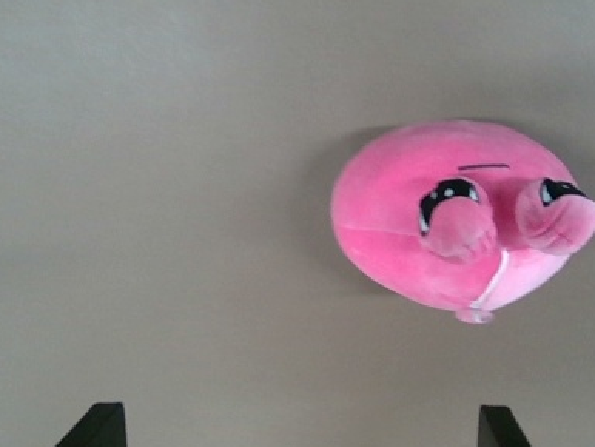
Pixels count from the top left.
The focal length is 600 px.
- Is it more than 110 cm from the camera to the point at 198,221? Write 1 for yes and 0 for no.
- 0
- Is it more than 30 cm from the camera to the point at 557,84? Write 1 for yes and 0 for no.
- 1
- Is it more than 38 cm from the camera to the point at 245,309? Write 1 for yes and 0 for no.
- 1
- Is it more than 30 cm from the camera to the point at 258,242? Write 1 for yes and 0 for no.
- 1
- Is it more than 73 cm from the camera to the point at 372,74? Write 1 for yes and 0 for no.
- 0
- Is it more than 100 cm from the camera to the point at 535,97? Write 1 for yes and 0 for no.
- 0
